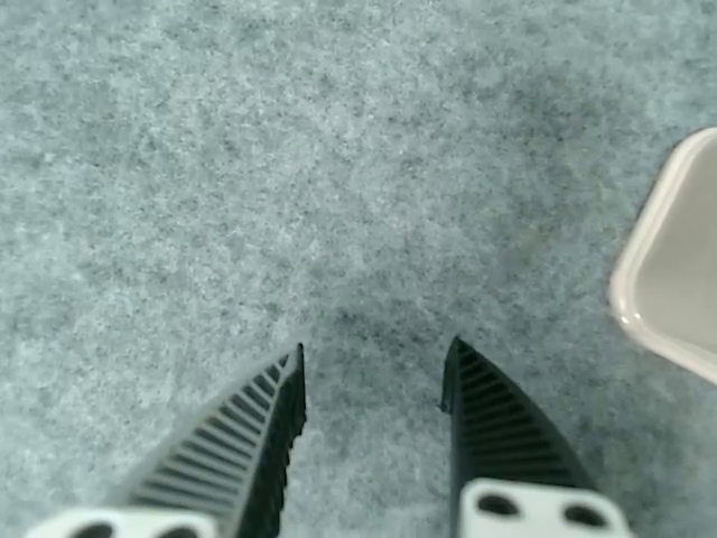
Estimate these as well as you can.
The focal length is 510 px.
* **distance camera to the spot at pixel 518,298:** 12.7 centimeters.
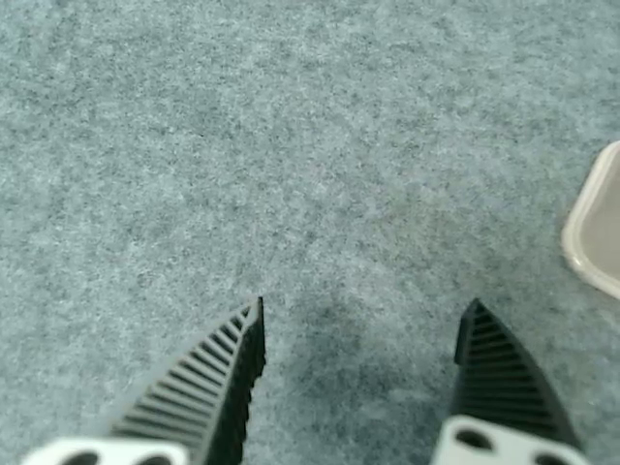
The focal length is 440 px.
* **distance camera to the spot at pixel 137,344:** 13.4 centimeters.
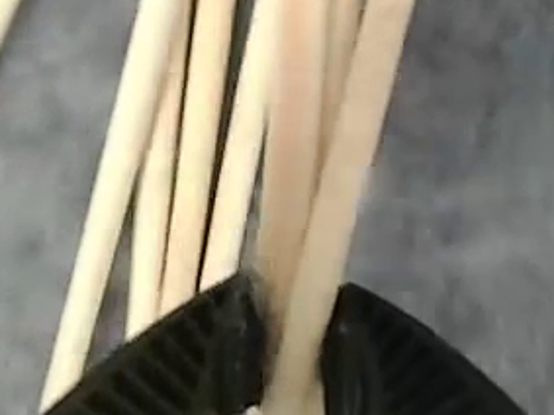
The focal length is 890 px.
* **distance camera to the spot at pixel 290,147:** 12.7 centimeters.
